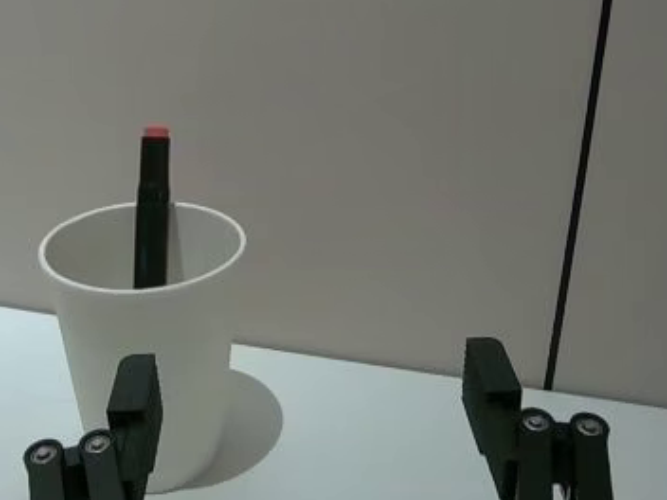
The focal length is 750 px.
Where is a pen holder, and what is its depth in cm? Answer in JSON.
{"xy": [179, 319], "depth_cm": 29.6}
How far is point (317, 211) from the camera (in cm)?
40.4
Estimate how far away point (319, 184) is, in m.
0.398
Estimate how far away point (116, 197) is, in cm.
43.3
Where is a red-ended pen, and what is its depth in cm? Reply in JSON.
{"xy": [154, 146], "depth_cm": 35.5}
